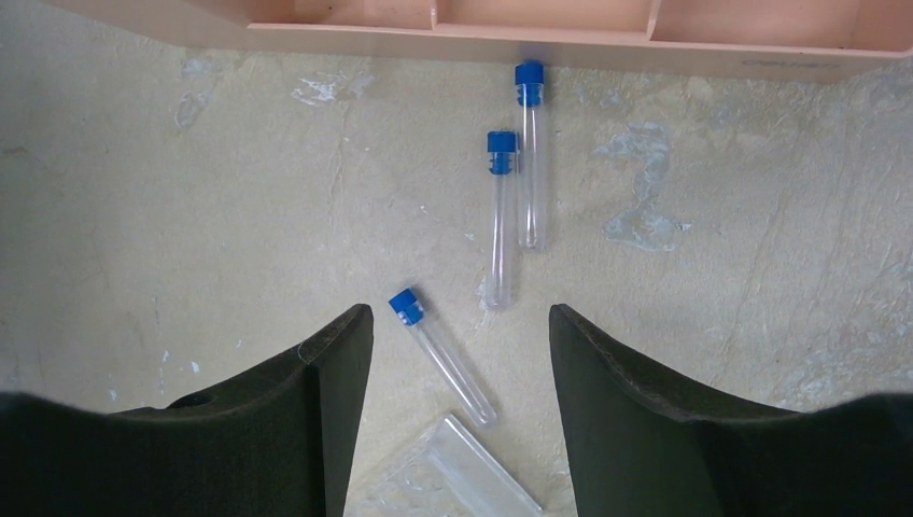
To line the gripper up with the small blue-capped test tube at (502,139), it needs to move 2 centimeters right.
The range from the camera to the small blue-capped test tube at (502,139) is 21 centimeters.
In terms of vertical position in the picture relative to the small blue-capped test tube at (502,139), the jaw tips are further down.
